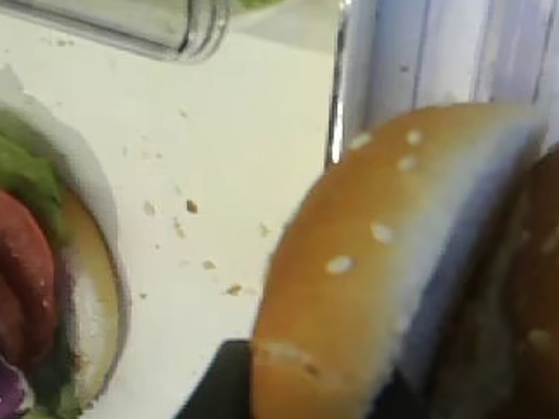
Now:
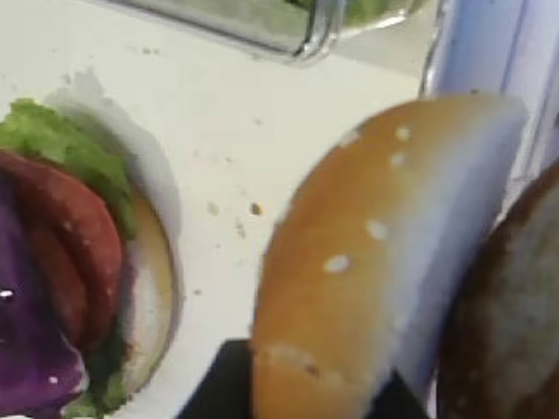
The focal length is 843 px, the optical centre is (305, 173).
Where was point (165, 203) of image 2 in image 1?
[99, 204]
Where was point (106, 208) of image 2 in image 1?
[31, 216]
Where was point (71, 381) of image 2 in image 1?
[15, 400]
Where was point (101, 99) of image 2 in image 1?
[22, 96]
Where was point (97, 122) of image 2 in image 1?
[22, 120]
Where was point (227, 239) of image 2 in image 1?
[167, 240]
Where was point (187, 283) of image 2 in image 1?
[132, 286]
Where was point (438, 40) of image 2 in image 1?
[348, 18]
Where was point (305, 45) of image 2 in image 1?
[189, 40]
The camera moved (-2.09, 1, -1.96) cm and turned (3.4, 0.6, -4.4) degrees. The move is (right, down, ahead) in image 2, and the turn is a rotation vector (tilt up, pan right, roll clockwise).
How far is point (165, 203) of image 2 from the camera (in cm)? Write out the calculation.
In image 1: (99, 204)
Lens distortion: small
Corrected for the turn = (99, 204) rotated by (-3.4, -0.6, 4.4) degrees = (85, 238)
Disparity in x = 85 - 165 = -80 px
Pixels from centre = 85 - 305 = -220 px
Depth = (focal length × move right - pixels from centre × move ahead) / disparity = (843 × (-2.09) - (-220) × (-1.96)) / (-80) = (-1761.87 - 431.2) / (-80) = -2193.07 / (-80) = 27.4 cm
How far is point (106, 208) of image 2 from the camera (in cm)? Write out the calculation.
In image 1: (31, 216)
Lens distortion: small
Corrected for the turn = (31, 216) rotated by (-3.4, -0.6, 4.4) degrees = (16, 245)
Disparity in x = 16 - 106 = -90 px
Pixels from centre = 16 - 305 = -289 px
Depth = (focal length × move right - pixels from centre × move ahead) / disparity = (843 × (-2.09) - (-289) × (-1.96)) / (-90) = (-1761.87 - 566.44) / (-90) = -2328.31 / (-90) = 25.9 cm
